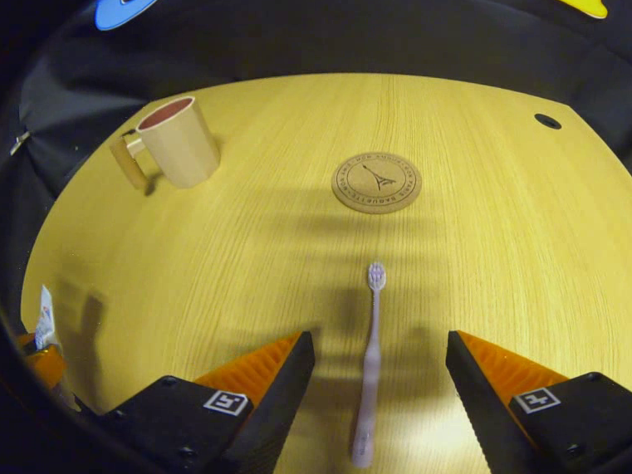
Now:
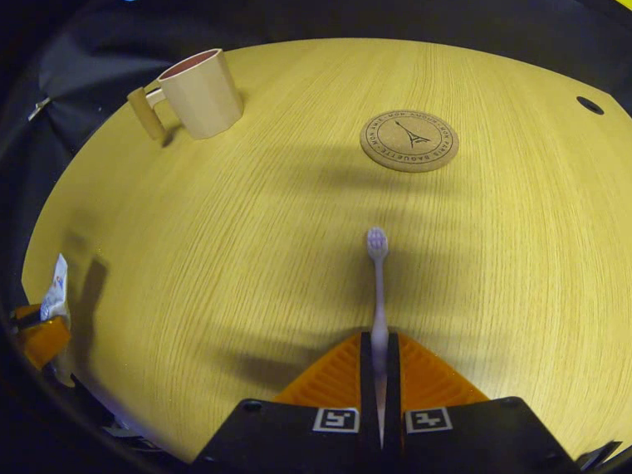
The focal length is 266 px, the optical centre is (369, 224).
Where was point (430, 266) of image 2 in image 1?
[403, 296]
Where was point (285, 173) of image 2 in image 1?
[267, 220]
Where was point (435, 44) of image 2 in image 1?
[396, 77]
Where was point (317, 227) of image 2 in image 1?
[301, 269]
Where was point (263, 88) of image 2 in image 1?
[237, 134]
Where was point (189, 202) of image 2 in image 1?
[181, 250]
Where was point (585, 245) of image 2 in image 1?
[547, 260]
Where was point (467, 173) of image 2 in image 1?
[431, 209]
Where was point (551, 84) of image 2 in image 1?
[508, 104]
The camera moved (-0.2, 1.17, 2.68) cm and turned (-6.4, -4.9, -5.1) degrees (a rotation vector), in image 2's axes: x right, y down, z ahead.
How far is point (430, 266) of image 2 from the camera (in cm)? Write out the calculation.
Match in image 1: (403, 296)
Lens distortion: too large to triangulate
Estimated depth ≈ 17.3 cm
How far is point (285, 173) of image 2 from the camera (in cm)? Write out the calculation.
Match in image 1: (267, 220)
Lens distortion: too large to triangulate
Estimated depth ≈ 21.9 cm
